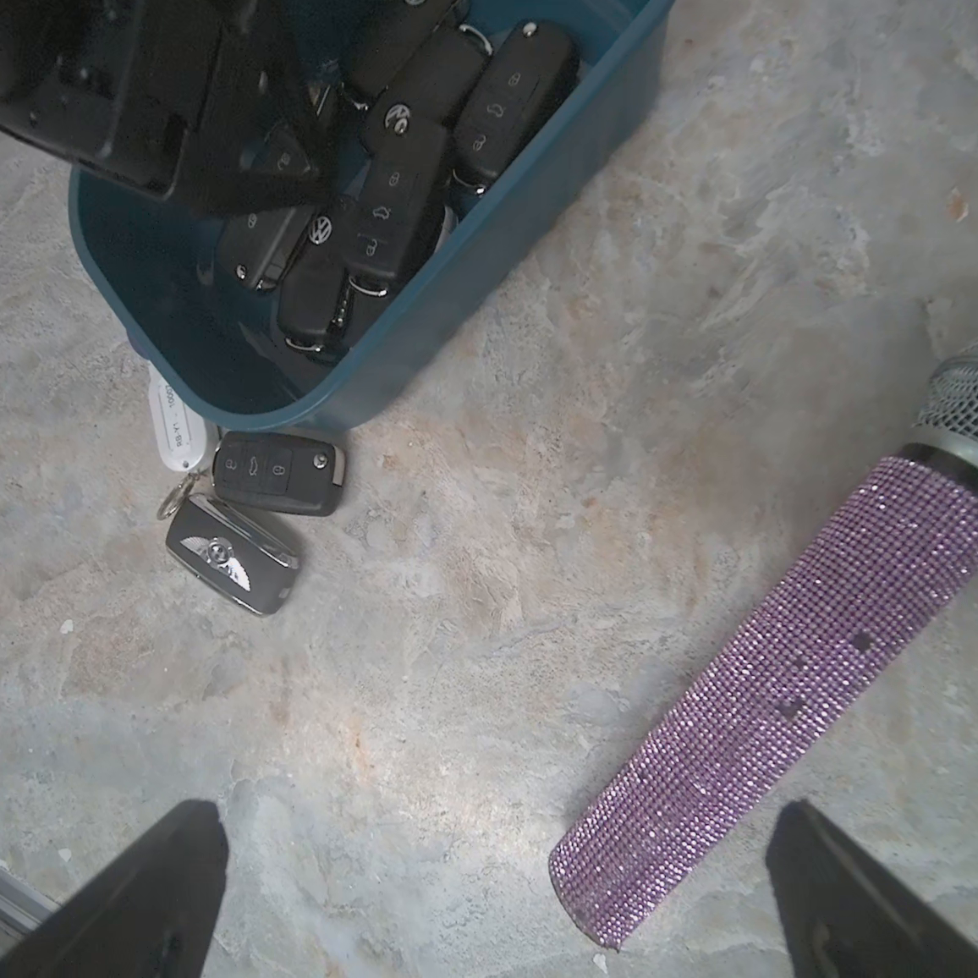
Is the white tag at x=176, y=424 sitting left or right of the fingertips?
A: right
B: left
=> B
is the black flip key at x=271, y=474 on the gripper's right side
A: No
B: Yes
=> A
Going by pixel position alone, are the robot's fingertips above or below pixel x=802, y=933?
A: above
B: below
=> A
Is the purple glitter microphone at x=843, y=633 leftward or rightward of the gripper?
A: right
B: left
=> A
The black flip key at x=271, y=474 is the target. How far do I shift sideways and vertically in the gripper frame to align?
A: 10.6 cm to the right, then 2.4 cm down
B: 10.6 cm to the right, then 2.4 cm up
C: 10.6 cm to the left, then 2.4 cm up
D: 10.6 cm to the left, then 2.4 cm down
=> D
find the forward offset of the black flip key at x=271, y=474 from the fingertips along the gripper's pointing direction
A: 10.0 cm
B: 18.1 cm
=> B
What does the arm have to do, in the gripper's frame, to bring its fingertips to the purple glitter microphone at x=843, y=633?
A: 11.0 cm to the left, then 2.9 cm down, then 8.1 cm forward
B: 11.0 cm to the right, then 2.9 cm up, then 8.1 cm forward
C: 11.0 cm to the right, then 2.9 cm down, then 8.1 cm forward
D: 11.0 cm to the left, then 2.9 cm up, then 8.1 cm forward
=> C
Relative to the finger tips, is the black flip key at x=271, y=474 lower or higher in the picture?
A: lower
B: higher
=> B
